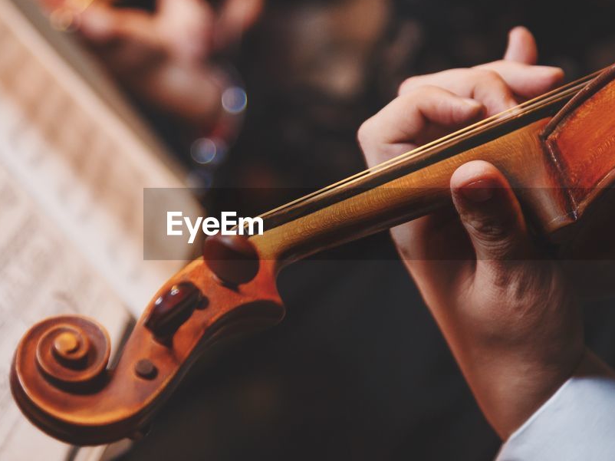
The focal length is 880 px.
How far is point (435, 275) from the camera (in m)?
0.36
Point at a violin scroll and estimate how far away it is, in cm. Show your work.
Position in the image: (146, 355)
Opposite edges: (24, 414), (274, 273)
Size in pixels = sqrt((274 - 24)^2 + (414 - 273)^2) = 287 px
Actual size: about 10.6 cm
Depth = focal length * actual size / size in pixels = 880 * 10.6 / 287 = 32.5 cm
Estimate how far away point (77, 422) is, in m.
0.31
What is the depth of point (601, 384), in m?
0.35
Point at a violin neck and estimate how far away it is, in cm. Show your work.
Position in the image: (419, 189)
Opposite edges: (254, 239), (545, 151)
Size in pixels = sqrt((545 - 254)^2 + (239 - 151)^2) = 304 px
Actual size: about 11.7 cm
Depth = focal length * actual size / size in pixels = 880 * 11.7 / 304 = 33.9 cm
